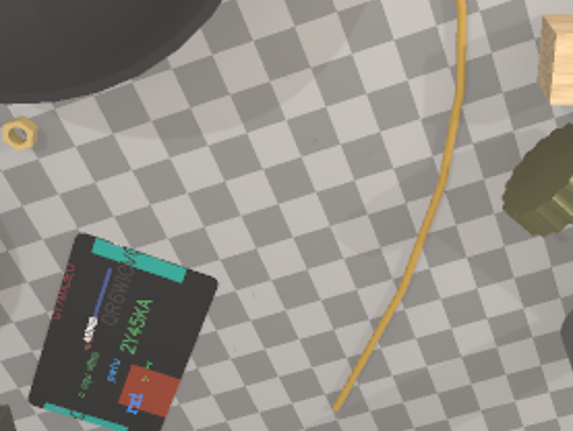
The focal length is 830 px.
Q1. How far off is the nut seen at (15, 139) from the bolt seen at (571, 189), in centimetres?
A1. It's about 18.4 centimetres.

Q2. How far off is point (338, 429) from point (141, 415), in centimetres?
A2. It's about 8.0 centimetres.

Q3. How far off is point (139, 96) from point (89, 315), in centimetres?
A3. It's about 9.2 centimetres.

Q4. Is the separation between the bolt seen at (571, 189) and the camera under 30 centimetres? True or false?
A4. true

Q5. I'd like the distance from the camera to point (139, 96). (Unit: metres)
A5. Its depth is about 0.282 metres.

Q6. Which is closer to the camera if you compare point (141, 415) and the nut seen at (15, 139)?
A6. The nut seen at (15, 139) sits closer.

